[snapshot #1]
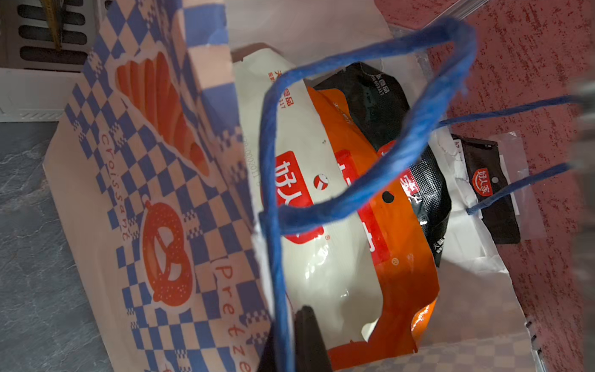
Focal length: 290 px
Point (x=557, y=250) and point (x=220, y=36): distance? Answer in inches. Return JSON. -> {"value_in": 34}
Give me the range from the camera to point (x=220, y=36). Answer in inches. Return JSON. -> {"value_in": 3}
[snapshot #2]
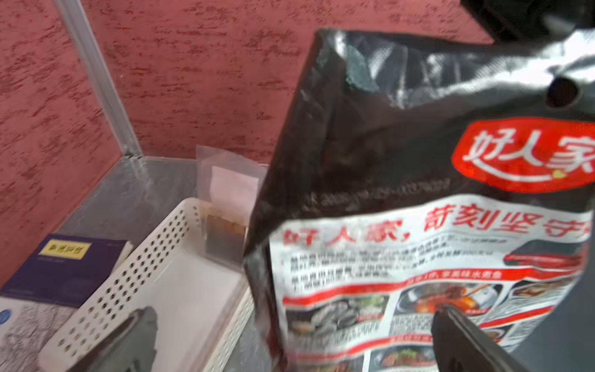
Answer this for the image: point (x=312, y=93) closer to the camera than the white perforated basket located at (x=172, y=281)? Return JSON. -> {"value": true}
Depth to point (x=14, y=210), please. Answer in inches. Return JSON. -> {"value_in": 22}
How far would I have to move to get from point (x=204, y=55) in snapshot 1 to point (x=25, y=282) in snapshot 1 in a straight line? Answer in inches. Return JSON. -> {"value_in": 12}
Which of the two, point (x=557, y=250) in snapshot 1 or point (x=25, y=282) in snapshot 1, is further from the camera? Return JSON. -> {"value": "point (x=557, y=250) in snapshot 1"}
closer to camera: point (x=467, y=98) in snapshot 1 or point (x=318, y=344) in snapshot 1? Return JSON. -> {"value": "point (x=318, y=344) in snapshot 1"}
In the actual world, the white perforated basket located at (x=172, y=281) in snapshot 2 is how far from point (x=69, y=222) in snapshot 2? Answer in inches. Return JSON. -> {"value_in": 12}
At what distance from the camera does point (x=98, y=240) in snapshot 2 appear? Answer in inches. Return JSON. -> {"value_in": 23}
